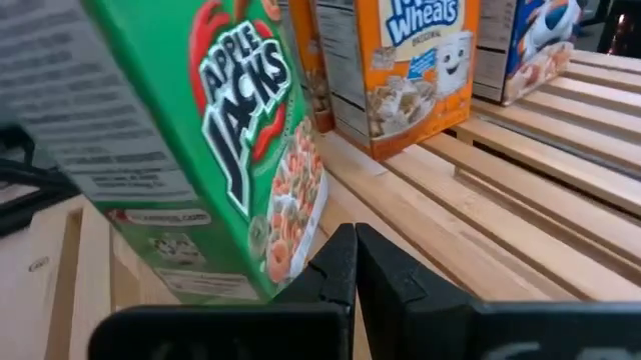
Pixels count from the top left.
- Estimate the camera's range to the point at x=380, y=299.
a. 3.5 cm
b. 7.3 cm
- b.
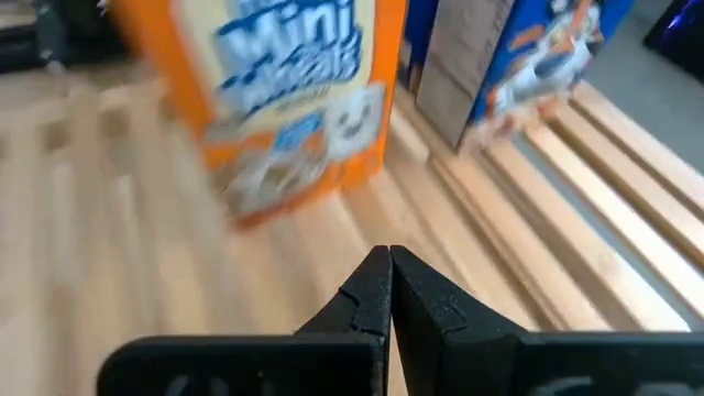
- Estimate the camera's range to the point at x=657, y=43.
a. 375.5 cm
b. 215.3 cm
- b.
